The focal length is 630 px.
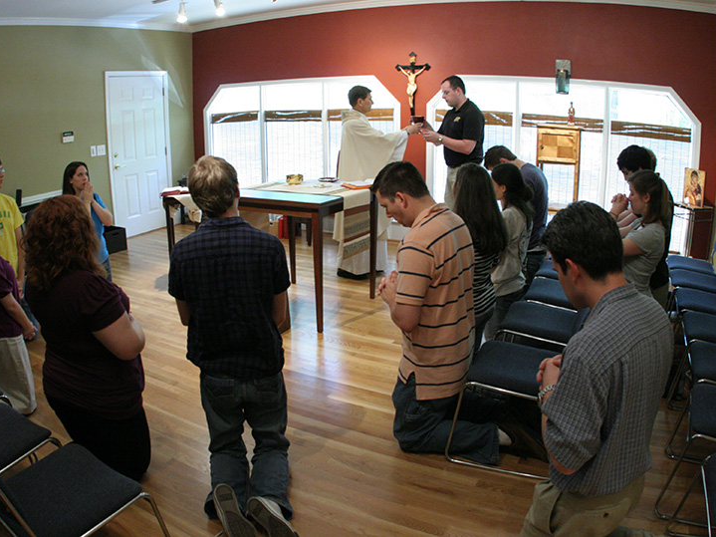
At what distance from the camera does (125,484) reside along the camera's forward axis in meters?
2.12

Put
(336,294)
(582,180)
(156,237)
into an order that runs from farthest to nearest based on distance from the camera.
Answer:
(156,237), (582,180), (336,294)

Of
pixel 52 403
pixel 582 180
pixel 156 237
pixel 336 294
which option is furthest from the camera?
pixel 156 237

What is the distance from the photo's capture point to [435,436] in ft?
9.94

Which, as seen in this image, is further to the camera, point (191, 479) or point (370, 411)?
point (370, 411)

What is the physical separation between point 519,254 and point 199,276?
2063 mm

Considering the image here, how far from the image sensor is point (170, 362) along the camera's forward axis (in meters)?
4.17

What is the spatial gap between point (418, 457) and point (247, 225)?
4.75 ft

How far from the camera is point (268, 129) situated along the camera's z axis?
324 inches

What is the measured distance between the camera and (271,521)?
2.35 meters

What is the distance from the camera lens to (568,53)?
611 cm

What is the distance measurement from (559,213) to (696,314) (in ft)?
7.57

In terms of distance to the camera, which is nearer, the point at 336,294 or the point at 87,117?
the point at 336,294

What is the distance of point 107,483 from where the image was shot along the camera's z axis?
6.98 ft

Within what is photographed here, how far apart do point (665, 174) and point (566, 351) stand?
5.23 m

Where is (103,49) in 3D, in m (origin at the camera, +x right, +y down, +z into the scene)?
(-2.93, -2.52, 7.20)

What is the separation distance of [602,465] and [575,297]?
0.46 m

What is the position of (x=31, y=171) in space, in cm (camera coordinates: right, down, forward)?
(-339, -100, 648)

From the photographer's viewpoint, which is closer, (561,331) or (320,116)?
(561,331)

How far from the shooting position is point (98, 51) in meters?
7.14

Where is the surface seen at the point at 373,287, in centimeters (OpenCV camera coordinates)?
(14, 16, 543)

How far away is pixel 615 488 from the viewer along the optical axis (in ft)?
5.68

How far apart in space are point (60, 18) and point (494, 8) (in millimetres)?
4493
